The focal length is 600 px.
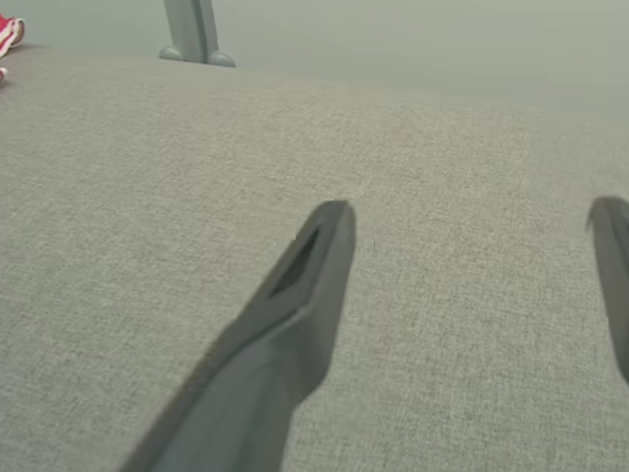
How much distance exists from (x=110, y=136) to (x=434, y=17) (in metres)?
0.45

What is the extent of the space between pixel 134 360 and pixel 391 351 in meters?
0.10

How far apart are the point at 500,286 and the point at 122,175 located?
218mm

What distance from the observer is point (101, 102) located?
451mm

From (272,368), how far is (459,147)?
31.6 cm

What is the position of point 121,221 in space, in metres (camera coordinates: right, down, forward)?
(-0.093, -0.008, 0.329)

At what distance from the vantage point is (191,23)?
0.85 meters

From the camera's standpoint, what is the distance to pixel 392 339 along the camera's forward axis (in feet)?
0.83

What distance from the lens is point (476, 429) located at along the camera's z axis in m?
0.22

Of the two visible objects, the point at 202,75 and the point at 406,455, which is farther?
the point at 202,75

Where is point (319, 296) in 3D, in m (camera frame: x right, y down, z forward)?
(0.001, 0.008, 0.086)

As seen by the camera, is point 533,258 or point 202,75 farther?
point 202,75

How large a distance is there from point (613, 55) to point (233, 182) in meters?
0.51

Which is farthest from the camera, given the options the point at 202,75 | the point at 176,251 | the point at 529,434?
the point at 202,75

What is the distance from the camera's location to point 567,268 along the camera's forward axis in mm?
274

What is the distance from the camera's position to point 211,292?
283 millimetres

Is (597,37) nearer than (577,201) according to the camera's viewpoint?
No

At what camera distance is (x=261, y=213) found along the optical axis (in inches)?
12.74

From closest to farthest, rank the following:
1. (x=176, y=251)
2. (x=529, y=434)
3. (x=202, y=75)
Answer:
(x=529, y=434), (x=176, y=251), (x=202, y=75)

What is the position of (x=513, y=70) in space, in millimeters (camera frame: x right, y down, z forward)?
(242, -202, 697)

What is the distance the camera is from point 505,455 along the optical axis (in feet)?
0.70

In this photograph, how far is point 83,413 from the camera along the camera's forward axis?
249 millimetres

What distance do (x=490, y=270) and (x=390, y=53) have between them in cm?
54.1
